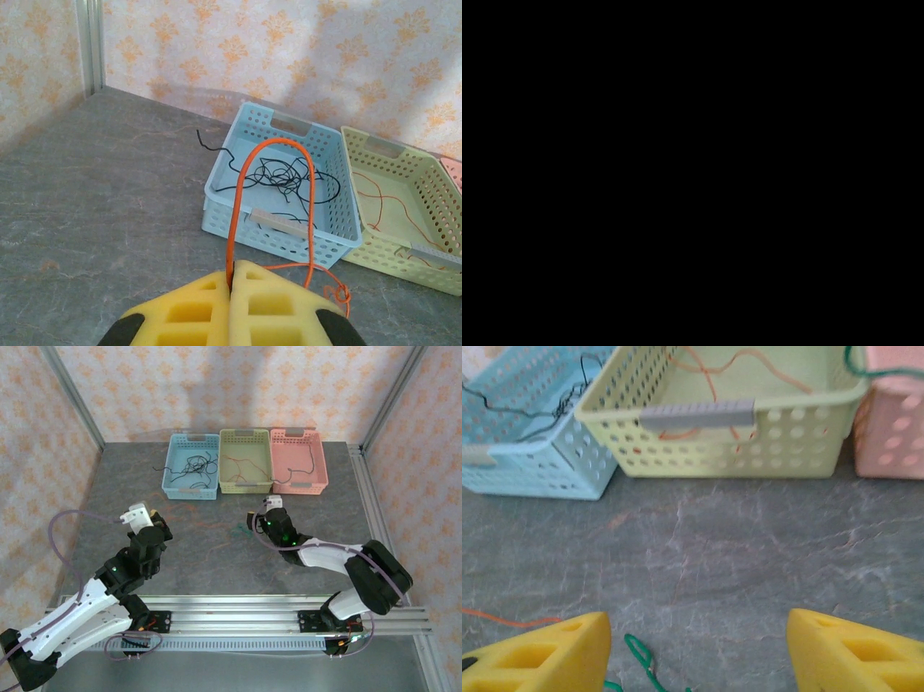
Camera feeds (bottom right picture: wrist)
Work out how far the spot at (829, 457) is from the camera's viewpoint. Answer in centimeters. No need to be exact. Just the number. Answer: 21
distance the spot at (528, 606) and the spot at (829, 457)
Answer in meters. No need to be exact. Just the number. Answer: 0.27
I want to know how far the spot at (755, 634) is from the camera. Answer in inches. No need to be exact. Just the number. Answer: 7
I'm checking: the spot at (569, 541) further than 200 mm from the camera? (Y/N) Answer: Y.
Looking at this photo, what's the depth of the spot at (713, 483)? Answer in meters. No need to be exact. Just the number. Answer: 0.26
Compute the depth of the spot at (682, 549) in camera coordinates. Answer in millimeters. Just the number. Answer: 228
